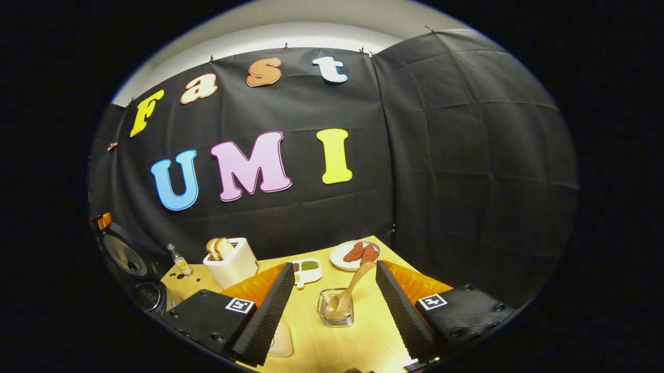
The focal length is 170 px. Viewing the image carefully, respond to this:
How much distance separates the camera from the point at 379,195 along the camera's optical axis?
100.3 cm

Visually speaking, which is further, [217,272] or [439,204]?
[439,204]

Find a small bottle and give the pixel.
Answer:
(180, 260)

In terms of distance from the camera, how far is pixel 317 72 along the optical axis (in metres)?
0.769

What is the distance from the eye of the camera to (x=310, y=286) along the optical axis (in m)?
0.461

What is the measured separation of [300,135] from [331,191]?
36.3 centimetres

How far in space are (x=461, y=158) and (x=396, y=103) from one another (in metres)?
0.568

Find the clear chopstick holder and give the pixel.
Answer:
(336, 319)

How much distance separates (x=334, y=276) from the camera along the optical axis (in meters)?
0.507

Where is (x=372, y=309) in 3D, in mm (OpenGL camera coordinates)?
(103, -361, -325)

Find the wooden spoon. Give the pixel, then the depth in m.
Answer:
(360,272), 0.307 m

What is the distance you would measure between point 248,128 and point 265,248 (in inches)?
26.51

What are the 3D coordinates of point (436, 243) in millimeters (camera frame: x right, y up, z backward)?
(594, -351, -788)

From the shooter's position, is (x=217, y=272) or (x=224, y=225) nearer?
(x=217, y=272)

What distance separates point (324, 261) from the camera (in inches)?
24.15

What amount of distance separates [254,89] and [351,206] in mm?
907

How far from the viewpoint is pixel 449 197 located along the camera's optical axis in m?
0.708

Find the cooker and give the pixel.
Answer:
[127, 257]

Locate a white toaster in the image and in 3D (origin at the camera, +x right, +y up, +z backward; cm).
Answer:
(232, 263), at (-33.0, -27.0, -41.3)

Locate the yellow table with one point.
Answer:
[363,336]

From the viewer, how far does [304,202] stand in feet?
2.660

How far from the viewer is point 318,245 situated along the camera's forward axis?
2.826 feet
